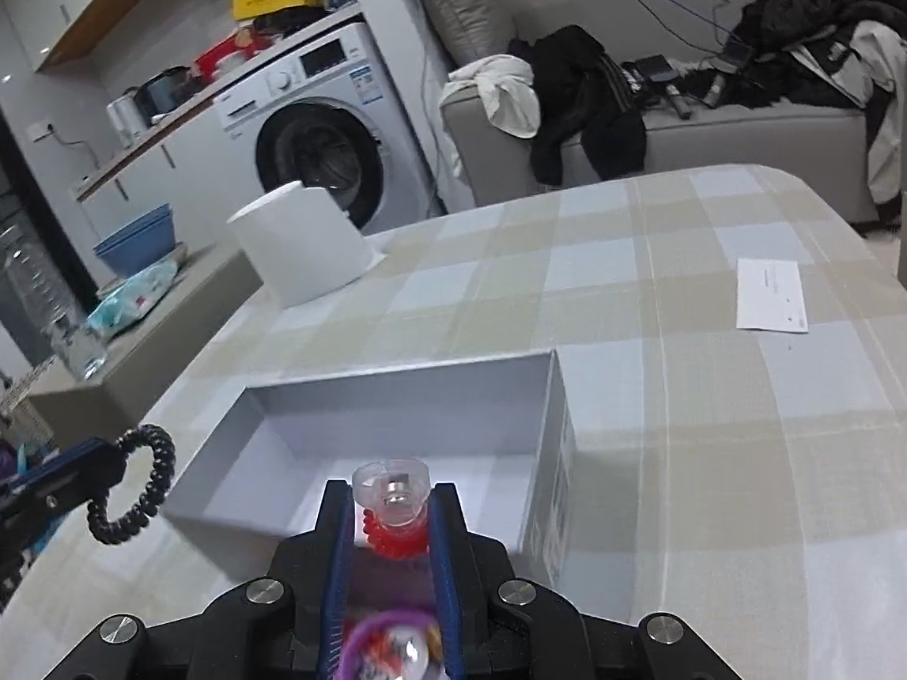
**Do you think the white paper roll seen at <305, 248> or the paper slip seen at <771, 295> is closer to the camera? Answer in a sentence.**
Between the white paper roll seen at <305, 248> and the paper slip seen at <771, 295>, the one that comes first in depth is the paper slip.

**Before the grasp: does the white paper roll seen at <305, 248> fit within a 200 millimeters grip aperture? Write 1 for yes and 0 for no.**
1

